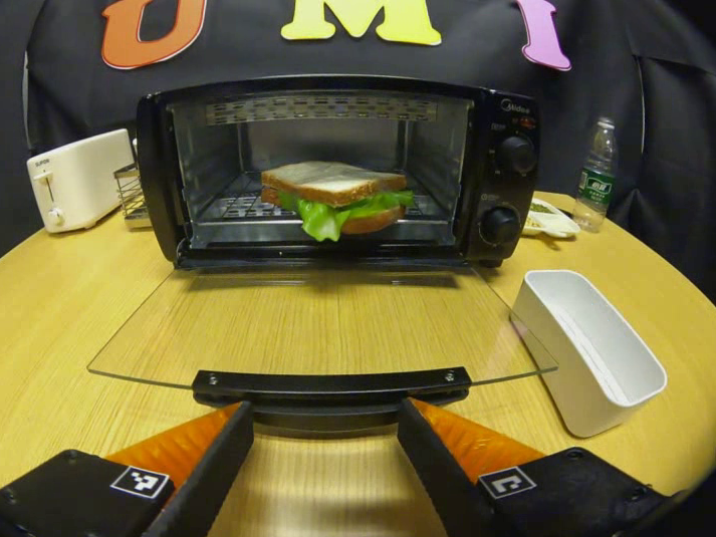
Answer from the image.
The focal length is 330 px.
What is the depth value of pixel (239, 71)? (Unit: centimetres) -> 48.8 centimetres
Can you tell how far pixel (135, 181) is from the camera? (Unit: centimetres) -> 37.1 centimetres
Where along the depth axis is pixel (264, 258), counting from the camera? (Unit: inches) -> 10.5 inches
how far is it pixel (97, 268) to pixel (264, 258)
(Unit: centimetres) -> 22.1 centimetres
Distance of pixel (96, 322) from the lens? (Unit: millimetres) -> 209 millimetres
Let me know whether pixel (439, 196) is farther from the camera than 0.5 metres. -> no
